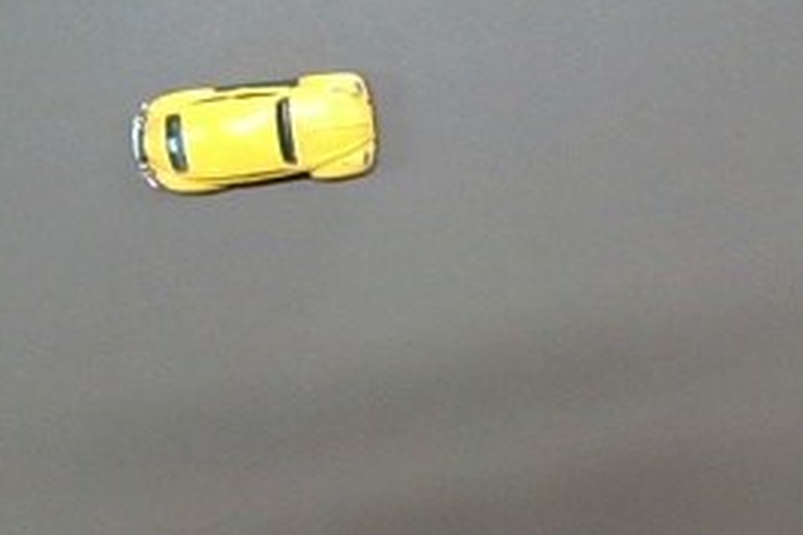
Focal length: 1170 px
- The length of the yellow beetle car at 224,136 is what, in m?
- 0.113 m
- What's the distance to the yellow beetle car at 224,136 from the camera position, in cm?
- 52.2 cm
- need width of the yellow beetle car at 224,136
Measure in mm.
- 43 mm
